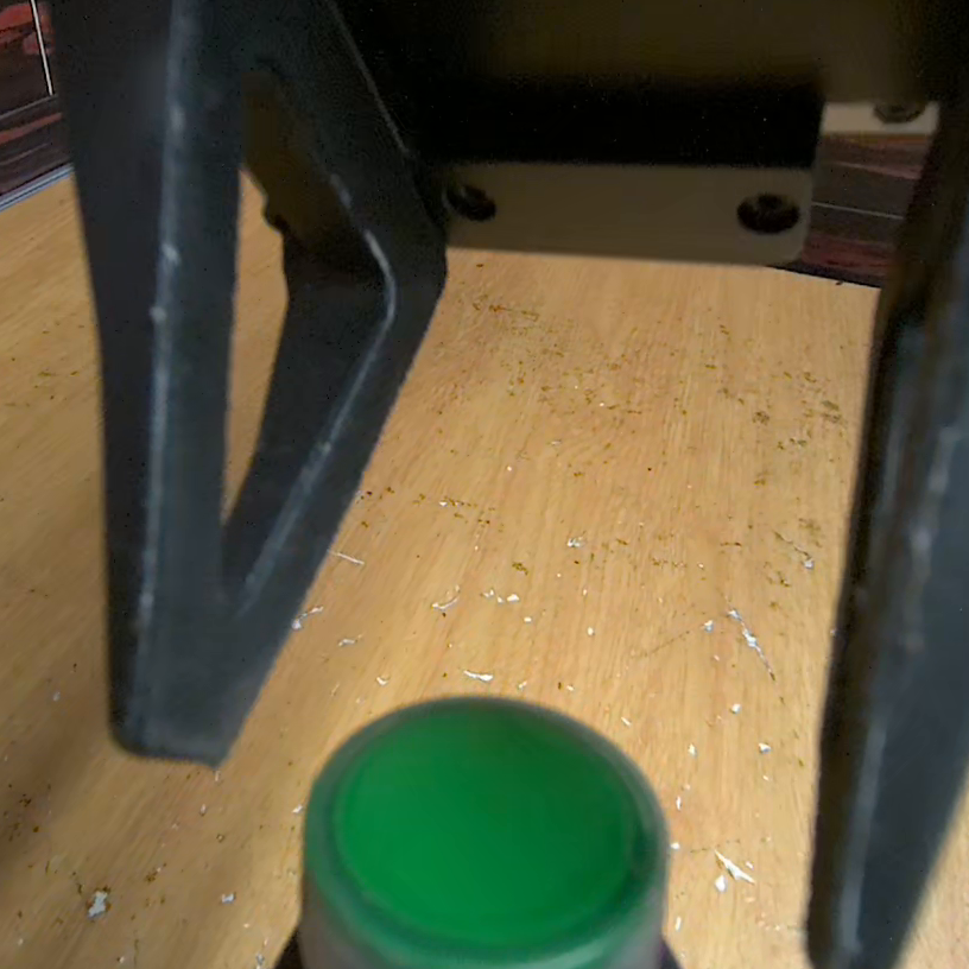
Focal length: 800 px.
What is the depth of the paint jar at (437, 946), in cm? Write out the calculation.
Physical span ≈ 3.0 cm
Edge pixels: (300, 939), (659, 959)
Apparent span = √((659 − 300)² + (959 − 939)²) = 360 px
Distance from the camera = focal length × physical span / apparent span = 800 × 3.0 / 360 = 6.7 cm
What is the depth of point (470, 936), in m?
0.062
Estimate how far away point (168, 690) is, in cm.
7.8
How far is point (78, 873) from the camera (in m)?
0.252
